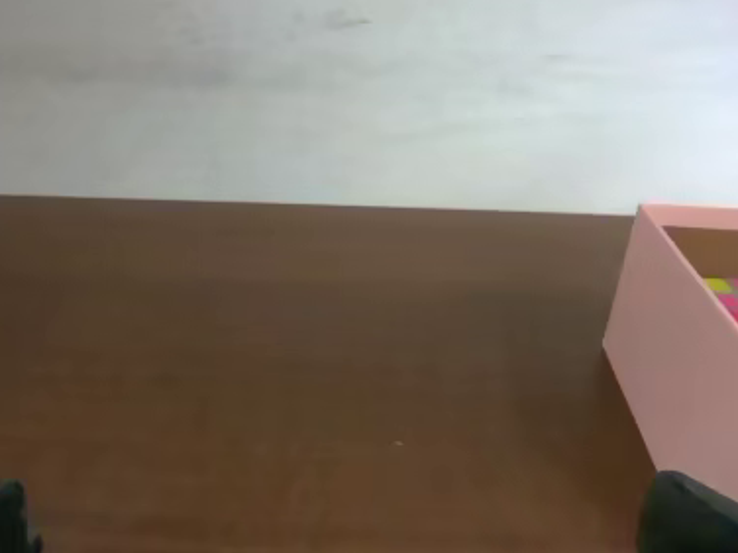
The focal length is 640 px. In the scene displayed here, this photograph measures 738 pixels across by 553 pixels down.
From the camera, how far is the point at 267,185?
0.618 m

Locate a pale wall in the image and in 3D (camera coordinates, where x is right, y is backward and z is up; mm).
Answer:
(342,48), at (-24, -553, 198)

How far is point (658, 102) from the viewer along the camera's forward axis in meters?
0.572

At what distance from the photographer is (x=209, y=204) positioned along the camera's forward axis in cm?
61.8

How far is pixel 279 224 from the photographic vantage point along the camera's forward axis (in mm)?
587

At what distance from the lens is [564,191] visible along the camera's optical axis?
0.616 meters

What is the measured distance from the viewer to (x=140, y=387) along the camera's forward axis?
0.378 meters

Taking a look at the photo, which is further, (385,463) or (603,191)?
(603,191)

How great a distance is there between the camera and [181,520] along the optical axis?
0.295 meters

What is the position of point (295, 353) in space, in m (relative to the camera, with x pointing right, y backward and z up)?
(-0.048, -0.413, -0.051)

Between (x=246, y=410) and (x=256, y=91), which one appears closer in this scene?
(x=246, y=410)

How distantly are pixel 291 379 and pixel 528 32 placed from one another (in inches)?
14.18

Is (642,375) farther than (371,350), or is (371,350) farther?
(371,350)

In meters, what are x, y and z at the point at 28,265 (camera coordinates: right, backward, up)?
(-0.276, -0.504, 0.009)

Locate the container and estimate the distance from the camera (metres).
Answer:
[705, 350], 0.292 metres

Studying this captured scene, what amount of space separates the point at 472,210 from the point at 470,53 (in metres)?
0.148

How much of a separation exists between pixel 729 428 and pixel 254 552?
21.0 cm

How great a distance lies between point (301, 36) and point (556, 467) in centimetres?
40.6

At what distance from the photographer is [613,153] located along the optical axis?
0.596m
